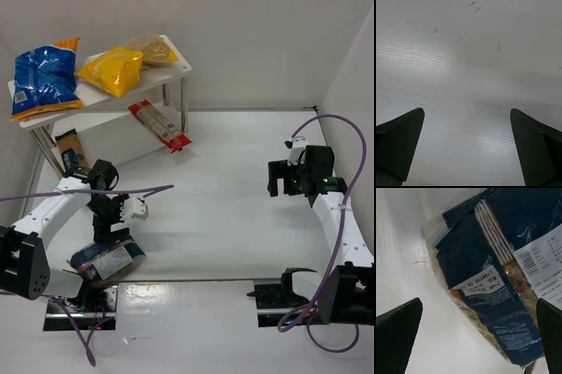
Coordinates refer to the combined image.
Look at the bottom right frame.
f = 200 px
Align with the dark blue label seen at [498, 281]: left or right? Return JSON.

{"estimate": "right"}

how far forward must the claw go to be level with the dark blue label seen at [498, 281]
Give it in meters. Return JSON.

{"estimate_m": 0.016}

